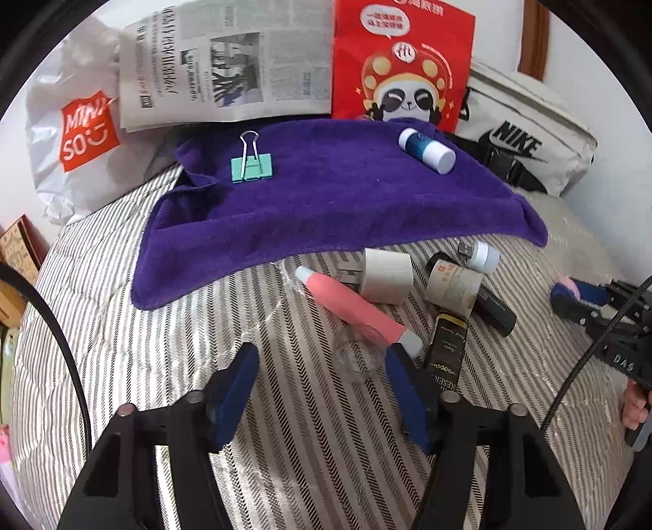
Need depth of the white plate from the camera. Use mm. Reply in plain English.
This photo doesn't show any white plate.
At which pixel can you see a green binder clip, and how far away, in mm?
<252, 167>, 228 millimetres
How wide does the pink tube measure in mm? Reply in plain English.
My estimate is 17 millimetres.
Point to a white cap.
<439, 157>
